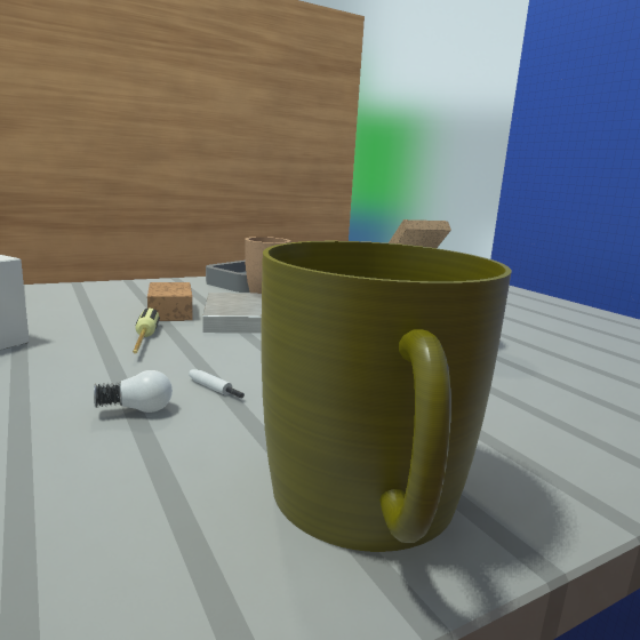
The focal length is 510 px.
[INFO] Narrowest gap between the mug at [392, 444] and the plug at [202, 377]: 64 millimeters
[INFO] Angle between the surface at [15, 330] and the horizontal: 90 deg
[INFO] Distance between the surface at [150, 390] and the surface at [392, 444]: 157 millimeters
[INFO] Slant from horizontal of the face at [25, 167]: 90 deg
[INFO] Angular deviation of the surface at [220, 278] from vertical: 0 deg
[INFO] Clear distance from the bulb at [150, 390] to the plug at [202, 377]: 30 millimeters
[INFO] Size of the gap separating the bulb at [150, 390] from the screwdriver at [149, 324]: 68 millimeters
